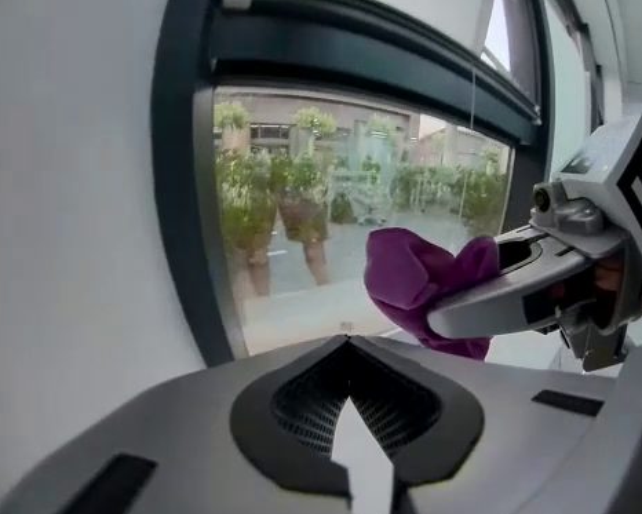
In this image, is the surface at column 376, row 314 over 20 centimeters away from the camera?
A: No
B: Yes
B
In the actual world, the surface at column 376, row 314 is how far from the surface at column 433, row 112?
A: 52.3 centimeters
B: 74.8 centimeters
A
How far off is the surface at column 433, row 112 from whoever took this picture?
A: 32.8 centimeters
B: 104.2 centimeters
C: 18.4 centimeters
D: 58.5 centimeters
A
